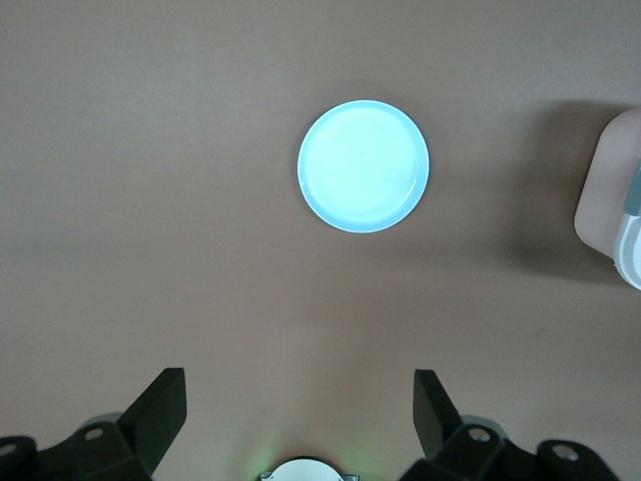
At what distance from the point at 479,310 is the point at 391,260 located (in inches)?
6.53

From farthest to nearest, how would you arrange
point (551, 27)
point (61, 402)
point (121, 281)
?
point (61, 402), point (121, 281), point (551, 27)

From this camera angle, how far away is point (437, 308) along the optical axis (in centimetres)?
62.0

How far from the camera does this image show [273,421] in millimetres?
695

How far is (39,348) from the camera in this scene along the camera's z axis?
0.68 metres

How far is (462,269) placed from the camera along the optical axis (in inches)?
23.64

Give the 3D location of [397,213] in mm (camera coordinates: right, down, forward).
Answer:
(108, -45, 570)

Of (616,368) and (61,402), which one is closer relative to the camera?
(616,368)

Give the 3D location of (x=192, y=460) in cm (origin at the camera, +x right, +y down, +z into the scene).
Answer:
(-24.8, 40.9, 72.9)

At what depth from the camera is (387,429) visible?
68.8cm

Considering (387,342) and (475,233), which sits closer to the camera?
(475,233)

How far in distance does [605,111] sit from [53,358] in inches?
37.73

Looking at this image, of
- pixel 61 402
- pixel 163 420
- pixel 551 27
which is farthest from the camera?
pixel 61 402

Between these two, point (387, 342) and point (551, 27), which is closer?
point (551, 27)

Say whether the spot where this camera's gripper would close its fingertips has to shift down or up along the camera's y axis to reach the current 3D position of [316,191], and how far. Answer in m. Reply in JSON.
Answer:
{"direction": "up", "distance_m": 0.140}

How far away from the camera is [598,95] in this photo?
524 millimetres

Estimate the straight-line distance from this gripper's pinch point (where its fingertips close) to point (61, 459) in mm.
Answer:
87

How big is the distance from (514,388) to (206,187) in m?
0.60

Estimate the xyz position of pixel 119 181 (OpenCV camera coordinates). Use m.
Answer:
(-0.311, -0.096, 0.588)

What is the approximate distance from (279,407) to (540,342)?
0.45 meters

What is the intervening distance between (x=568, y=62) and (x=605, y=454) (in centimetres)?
65.8

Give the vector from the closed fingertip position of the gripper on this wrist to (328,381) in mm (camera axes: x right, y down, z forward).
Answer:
(18, 173, 502)

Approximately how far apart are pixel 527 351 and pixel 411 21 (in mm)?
534

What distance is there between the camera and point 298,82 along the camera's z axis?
1.765 ft

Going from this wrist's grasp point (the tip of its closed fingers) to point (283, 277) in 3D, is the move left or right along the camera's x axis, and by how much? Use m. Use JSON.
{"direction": "left", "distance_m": 0.053}

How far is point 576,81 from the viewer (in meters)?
0.52

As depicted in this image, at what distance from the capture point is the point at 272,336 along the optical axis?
64.8cm
